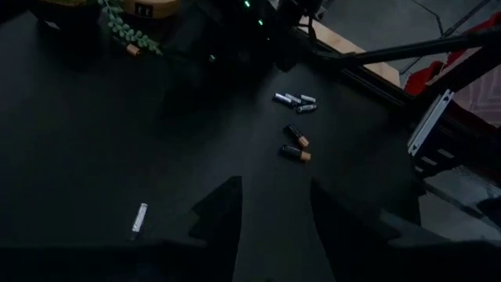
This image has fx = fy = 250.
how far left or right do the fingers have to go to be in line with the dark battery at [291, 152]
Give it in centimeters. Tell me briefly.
Approximately 5.1 cm right.
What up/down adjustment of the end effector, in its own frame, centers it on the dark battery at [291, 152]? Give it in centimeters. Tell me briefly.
It's 9.7 cm down in the gripper's frame.
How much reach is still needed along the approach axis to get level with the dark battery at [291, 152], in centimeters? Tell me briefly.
About 28.0 cm, forward only.
